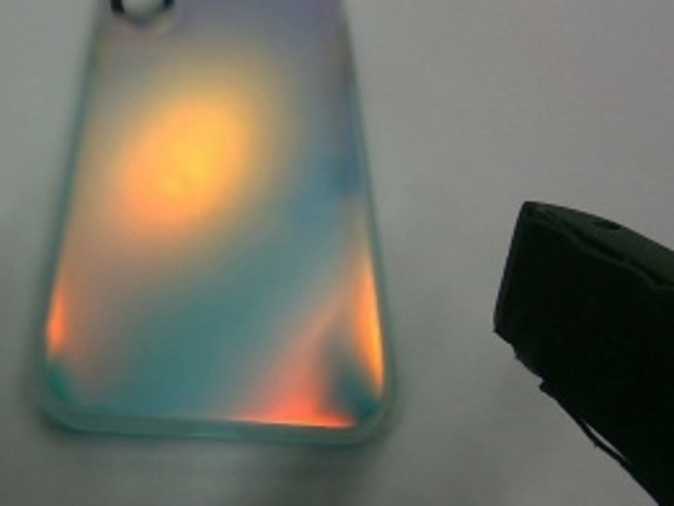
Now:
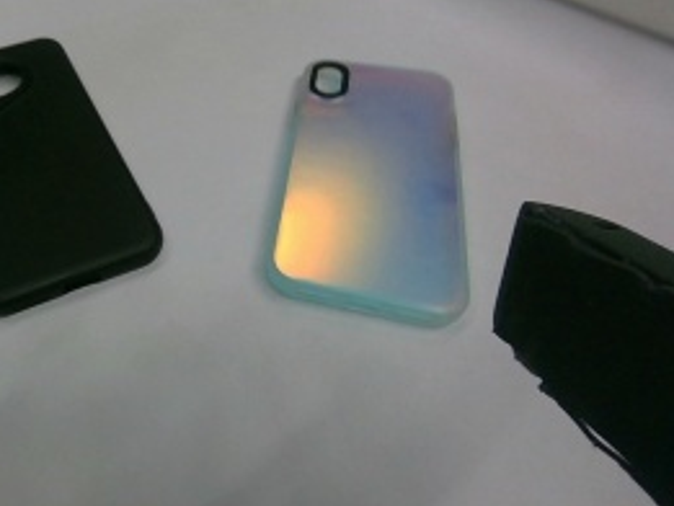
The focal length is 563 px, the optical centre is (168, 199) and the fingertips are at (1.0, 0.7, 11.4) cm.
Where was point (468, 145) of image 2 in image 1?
[371, 73]
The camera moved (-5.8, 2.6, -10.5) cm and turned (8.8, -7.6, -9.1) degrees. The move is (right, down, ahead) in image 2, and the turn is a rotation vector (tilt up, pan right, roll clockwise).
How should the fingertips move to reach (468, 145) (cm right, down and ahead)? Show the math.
Same point in image 1: (371, 73)
Lens distortion: small
Corrected for the turn = (371, 73) rotated by (-8.8, 7.6, 9.1) degrees = (467, 197)
Disparity in y = 197 - 145 = 52 px
Pixels from centre = 197 - 199 = -2 px
Depth = (focal length * move down - pixels from centre * move ahead) / disparity = (563 * 2.6 - (-2) * (-10.5)) / 52 = (1463.8 - 21) / 52 = 1442.8 / 52 = 27.7 cm
Right of the camera = (x - centre x) * depth / focal length = (468 - 168) * 27.7 / 563 = 14.8 cm
Down from the camera = (y - centre y) * depth / focal length = (145 - 199) * 27.7 / 563 = -2.7 cm
Offset = (right, down, depth) - fingertips = (14.8, -2.7, 27.7) - (1.0, 0.7, 11.4) = (13.8, -3.4, 16.3) cm
Would closing now pinch that exact spot? no
